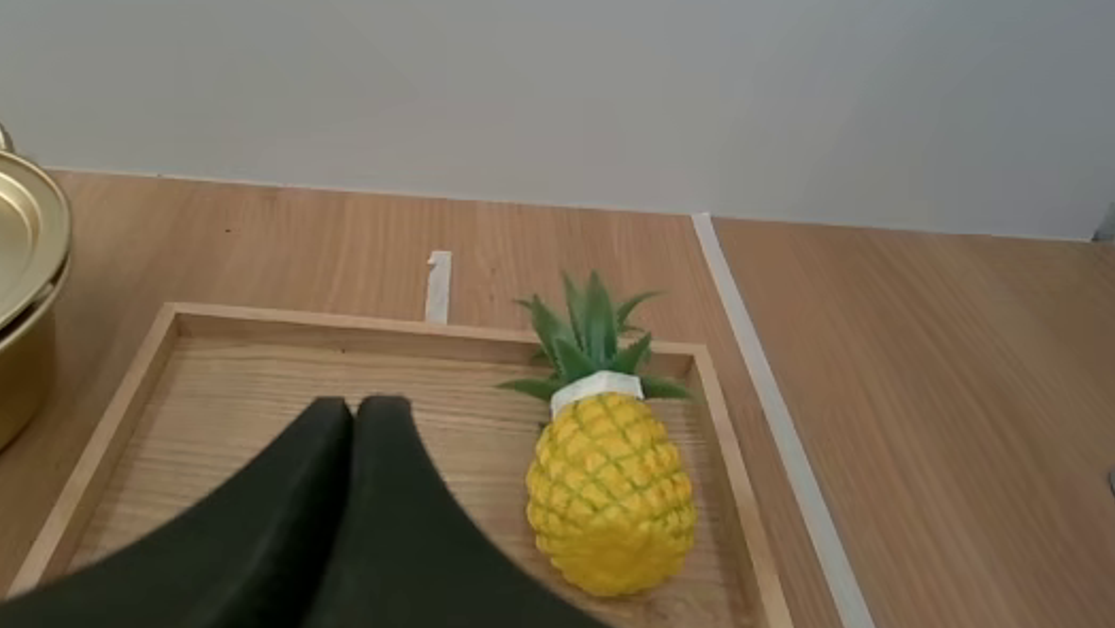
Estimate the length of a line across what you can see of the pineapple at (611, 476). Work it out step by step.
Real span ≈ 12.3 cm
Opposite edges: (573, 285), (634, 592)
Apparent span = √((634 − 573)² + (592 − 285)²) = 313 px
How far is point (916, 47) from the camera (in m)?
0.471
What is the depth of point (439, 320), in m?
0.433
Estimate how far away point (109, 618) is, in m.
0.054
